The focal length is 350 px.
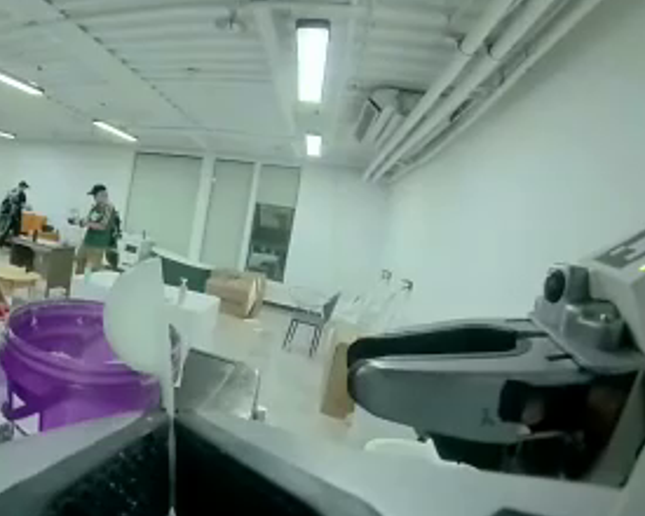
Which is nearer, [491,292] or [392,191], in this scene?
[491,292]

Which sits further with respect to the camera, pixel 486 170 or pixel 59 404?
pixel 486 170

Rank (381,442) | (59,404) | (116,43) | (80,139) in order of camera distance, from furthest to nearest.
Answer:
(80,139), (116,43), (381,442), (59,404)

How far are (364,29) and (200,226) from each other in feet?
10.936

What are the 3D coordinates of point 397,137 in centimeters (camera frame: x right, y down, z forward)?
(78.6, -117.2, 365.5)

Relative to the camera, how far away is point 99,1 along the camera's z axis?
5.949 ft

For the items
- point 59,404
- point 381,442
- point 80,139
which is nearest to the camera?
point 59,404

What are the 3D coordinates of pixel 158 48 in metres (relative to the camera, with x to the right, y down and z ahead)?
(-1.290, -1.873, 2.585)

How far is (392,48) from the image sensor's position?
8.381ft

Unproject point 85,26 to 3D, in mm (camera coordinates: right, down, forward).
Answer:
(-1768, -1964, 2125)

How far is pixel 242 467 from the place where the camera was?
0.078 meters

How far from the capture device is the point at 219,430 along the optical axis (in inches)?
3.85

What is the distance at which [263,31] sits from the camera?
208.4 centimetres

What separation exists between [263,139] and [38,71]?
2.983 m

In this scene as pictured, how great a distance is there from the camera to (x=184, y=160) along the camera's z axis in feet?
15.183

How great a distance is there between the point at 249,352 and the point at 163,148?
10.353 ft

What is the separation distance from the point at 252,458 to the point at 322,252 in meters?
5.136

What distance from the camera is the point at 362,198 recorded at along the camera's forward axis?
5.295m

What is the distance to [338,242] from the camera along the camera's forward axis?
17.233 ft

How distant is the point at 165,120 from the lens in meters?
4.143

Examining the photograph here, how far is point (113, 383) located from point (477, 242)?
289.0 cm

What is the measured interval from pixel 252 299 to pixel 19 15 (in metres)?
4.316
